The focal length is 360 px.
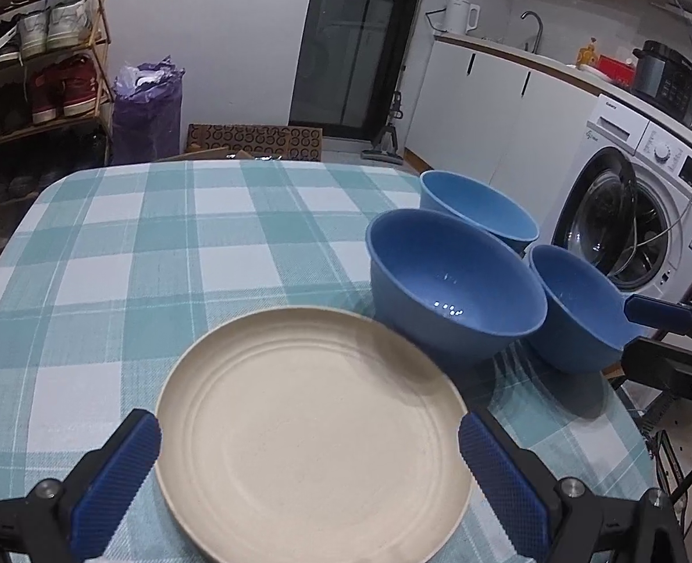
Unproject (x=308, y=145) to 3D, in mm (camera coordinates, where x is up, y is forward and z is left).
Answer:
(510, 1268, 132)

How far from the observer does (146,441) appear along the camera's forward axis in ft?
0.283

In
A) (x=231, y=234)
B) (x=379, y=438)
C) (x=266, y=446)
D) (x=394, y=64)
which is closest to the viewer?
(x=266, y=446)

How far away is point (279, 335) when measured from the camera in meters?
0.263

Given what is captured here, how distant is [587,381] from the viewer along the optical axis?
34.2cm

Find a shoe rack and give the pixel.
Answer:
[9, 71]

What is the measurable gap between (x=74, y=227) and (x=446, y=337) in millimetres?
426

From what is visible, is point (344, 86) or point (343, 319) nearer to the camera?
point (343, 319)

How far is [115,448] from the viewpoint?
0.234ft

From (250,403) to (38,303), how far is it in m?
0.235

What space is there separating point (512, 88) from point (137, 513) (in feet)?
5.889

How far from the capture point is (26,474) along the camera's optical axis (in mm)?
136

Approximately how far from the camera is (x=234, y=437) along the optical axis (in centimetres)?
20.5

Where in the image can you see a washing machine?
(645,198)

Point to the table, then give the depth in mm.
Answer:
(173,245), 354 mm

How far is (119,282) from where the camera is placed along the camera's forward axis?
293 millimetres

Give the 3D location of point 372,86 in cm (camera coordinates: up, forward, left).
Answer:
(115.3, 189.1, -17.9)

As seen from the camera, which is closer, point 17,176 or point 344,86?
point 17,176

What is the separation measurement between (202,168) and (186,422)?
442 millimetres

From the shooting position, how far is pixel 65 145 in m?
0.831
